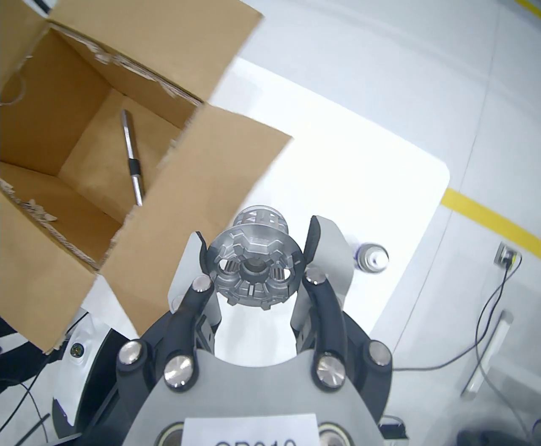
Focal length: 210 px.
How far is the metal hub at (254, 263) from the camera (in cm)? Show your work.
Real size ≈ 5.4 cm
Edge pixels: (233, 224), (276, 304)
Size in the image = √((276 − 233)² + (304 − 224)²) = 91 px
Distance from the camera = focal length × real size ÷ size in the image = 210 × 5.4 ÷ 91 = 12.5 cm
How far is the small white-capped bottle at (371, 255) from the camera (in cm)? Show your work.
Real size ≈ 4.0 cm
Edge pixels: (371, 243), (371, 273)
Size in the image = 273 − 243 = 30 px
Distance from the camera = focal length × real size ÷ size in the image = 210 × 4.0 ÷ 30 = 28.0 cm
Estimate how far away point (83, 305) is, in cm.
40.0
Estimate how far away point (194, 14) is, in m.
0.225
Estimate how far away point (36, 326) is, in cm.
23.1
